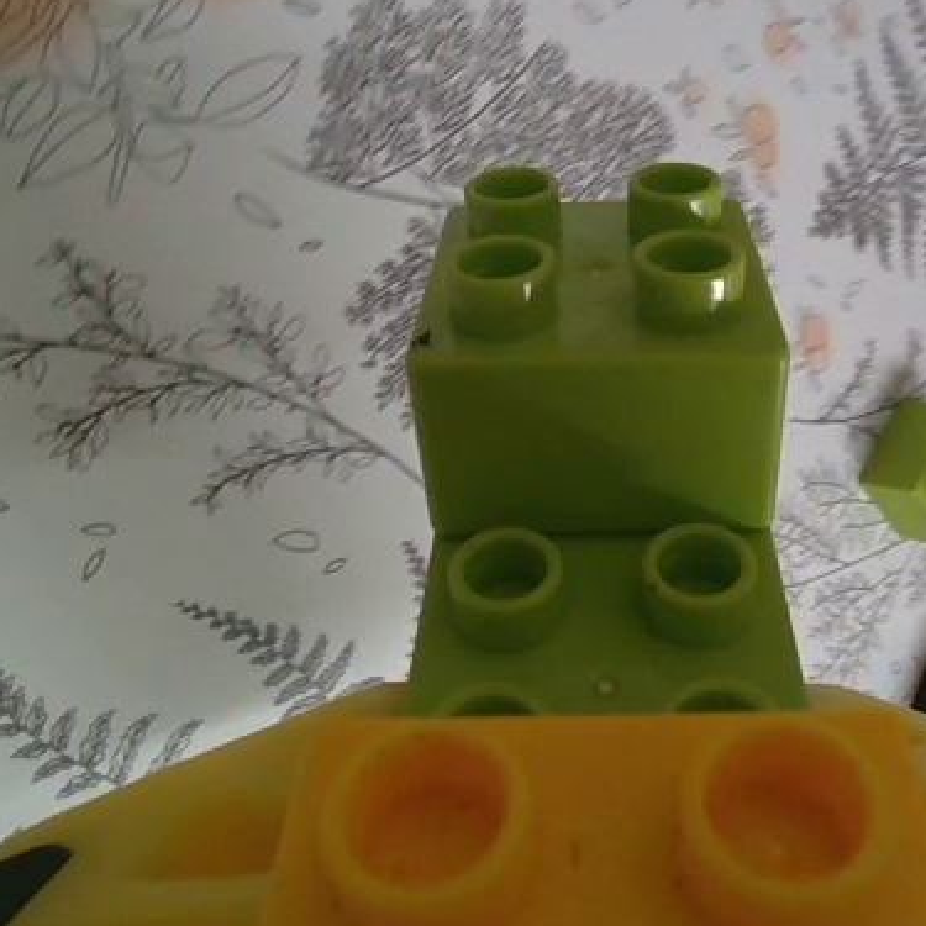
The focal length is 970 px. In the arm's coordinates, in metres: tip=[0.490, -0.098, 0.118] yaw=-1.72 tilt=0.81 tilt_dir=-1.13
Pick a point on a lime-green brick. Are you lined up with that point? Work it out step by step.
Lime-green brick: pixel (658, 621)
Spot straight below the gripper: (240, 566)
Gap right in the picture ≈ -0.006 m (measured parallel to the ground, though from here the point appears right of the landing spot)
Gap up in the picture ≈ 0.016 m (measured parallel to the ground, though from here the point appears below the landing spot)
Picture right, in the arm's axes = (cos(yaw), sin(yaw)) = (cos(-1.72), sin(-1.72)) = (-0.149, -0.989)
Picture up, in the arm's axes = (-sin(yaw), cos(yaw)) = (0.989, -0.149)
Move = gap right · picture right + gap up · picture up = -0.006 · (-0.149, -0.989) + 0.016 · (0.989, -0.149) = (0.017, 0.004) m
Target = tip + move = (0.490, -0.098) + (0.017, 0.004) = (0.507, -0.094) m
Distance to move = √(0.017² + 0.004²) = 0.017 m
Lined up (within 0.02 m)? 0.017 < 0.02, so yes
